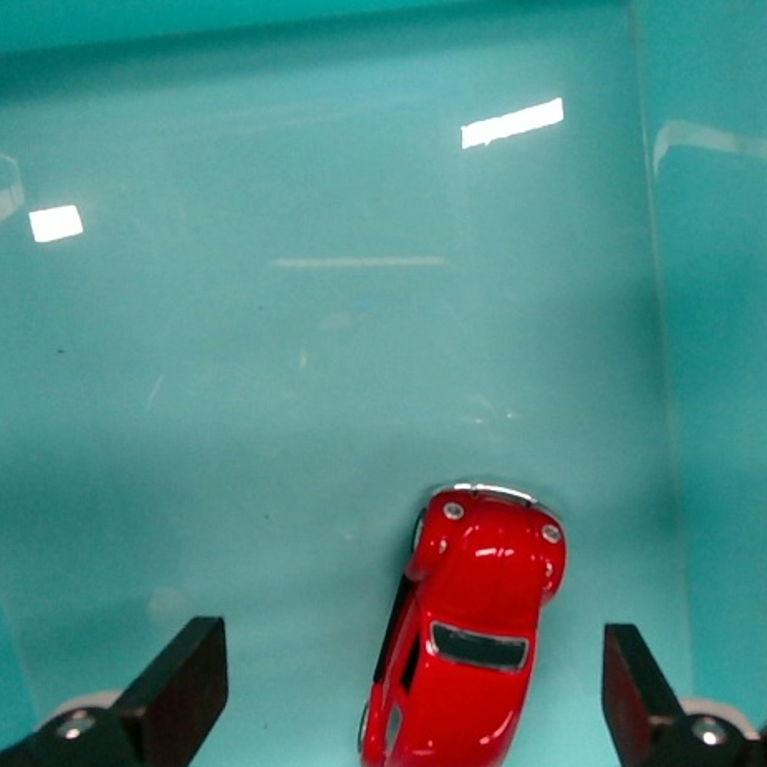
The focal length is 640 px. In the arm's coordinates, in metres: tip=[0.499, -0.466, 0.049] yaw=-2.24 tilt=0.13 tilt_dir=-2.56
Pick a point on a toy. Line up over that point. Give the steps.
Toy: pixel (469, 638)
Where the gripper would land: (413, 583)
Error right in the image ≈ 0.014 m
Error up in the image ≈ -0.012 m
Image right, in the arm's axes = (cos(yaw), sin(yaw)) = (cos(-2.24), sin(-2.24)) = (-0.620, -0.784)
Image up, in the arm's axes = (-sin(yaw), cos(yaw)) = (0.784, -0.620)
Move = error right × image right + error up × image up = 0.014 × (-0.620, -0.784) + (-0.012) × (0.784, -0.620) = (-0.018, -0.004) m
Target = tip + move = (0.499, -0.466) + (-0.018, -0.004) = (0.481, -0.470) m
Length of the move = √((-0.018)² + (-0.004)²) = 0.018 m
Lined up already (within 0.02 m)? 0.018 < 0.02, so yes
